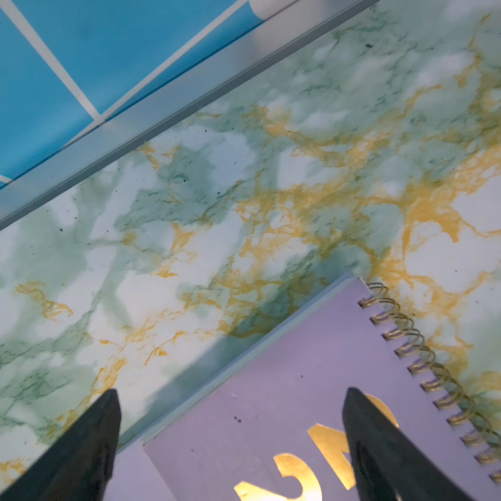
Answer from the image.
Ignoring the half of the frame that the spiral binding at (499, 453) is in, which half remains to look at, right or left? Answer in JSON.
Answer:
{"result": "left"}
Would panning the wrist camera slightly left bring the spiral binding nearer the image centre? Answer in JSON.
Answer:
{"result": "no"}
